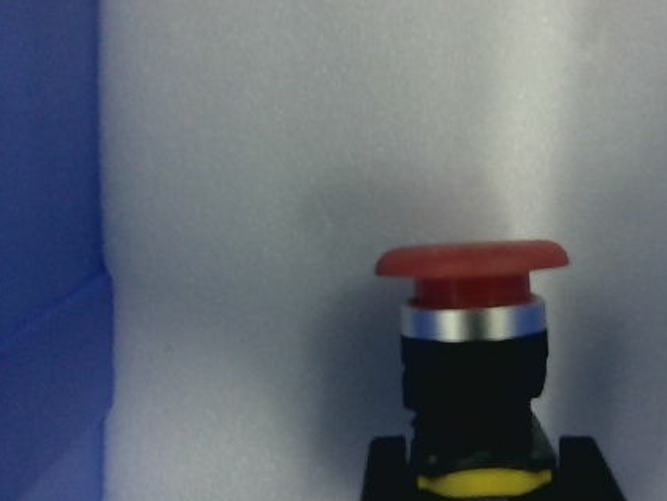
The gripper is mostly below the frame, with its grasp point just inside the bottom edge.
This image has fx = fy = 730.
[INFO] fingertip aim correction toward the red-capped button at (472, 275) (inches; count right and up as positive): -0.1, 1.9
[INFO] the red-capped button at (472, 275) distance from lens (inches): 5.5
